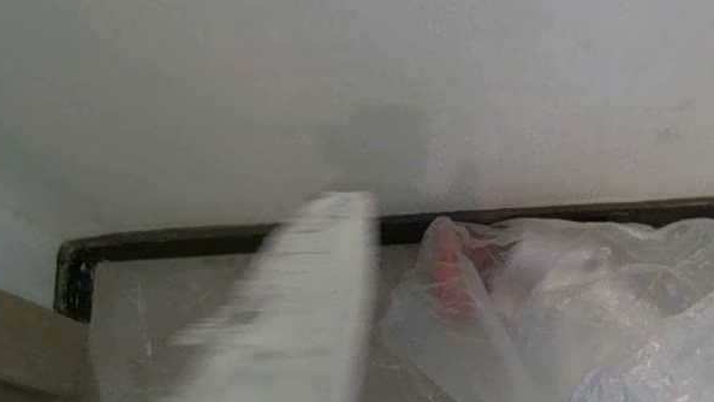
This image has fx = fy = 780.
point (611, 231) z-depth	67.2cm
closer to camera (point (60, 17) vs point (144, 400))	Point (60, 17)
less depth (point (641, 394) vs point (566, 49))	Point (566, 49)
